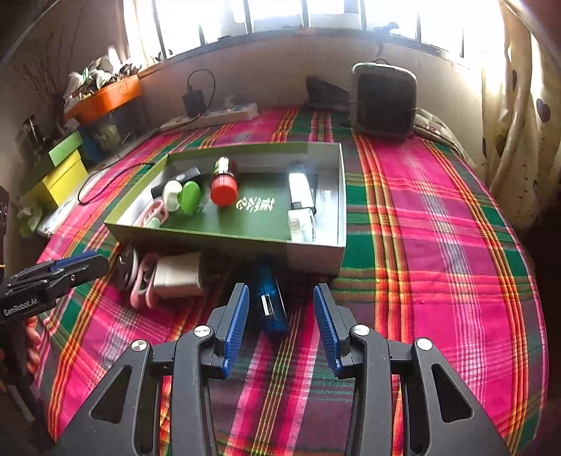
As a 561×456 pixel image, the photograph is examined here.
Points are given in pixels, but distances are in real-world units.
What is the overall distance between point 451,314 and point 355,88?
337 millimetres

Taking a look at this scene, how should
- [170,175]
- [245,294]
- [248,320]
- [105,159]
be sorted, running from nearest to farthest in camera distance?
[245,294]
[248,320]
[170,175]
[105,159]

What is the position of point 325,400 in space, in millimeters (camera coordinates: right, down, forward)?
(27, 97, 97)

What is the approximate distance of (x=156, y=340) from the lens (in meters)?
0.130

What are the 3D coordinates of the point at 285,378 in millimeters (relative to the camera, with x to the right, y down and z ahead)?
(4, 87, 110)

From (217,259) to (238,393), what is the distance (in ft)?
0.339

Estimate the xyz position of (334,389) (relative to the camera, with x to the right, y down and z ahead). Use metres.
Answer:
(0.033, 0.092, 0.101)

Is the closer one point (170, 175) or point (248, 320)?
point (248, 320)

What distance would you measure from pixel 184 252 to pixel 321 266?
11.4 cm

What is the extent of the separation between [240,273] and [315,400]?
0.356 feet

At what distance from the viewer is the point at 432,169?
24.6cm

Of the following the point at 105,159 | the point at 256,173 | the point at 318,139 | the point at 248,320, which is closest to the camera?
the point at 248,320

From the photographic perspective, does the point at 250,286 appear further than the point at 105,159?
No

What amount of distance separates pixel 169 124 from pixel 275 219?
46.7 centimetres

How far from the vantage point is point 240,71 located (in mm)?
427

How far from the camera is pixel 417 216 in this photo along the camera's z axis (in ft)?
0.611

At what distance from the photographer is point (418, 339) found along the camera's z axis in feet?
0.217

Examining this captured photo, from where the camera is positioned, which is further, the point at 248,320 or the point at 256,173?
the point at 256,173

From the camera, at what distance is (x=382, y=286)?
143 millimetres

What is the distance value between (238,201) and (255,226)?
4.4 centimetres

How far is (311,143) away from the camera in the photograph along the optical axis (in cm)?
22.8

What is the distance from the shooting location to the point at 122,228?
0.566 feet

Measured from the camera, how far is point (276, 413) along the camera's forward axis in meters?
0.095
